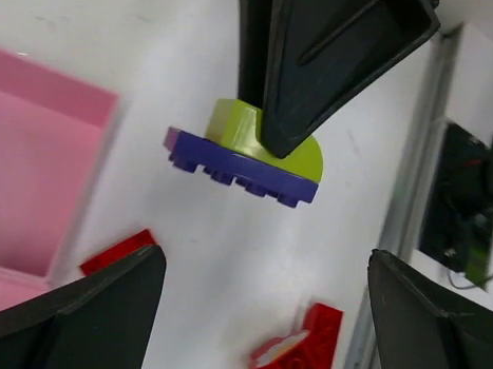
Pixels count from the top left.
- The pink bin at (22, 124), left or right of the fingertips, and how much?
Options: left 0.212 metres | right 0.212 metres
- left 0.212 metres
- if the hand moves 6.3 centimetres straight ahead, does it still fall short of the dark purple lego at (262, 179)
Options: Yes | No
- No
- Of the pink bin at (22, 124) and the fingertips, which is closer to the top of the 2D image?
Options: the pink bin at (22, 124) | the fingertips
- the pink bin at (22, 124)
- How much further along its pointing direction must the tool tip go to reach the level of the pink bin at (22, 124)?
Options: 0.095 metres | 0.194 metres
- 0.194 metres
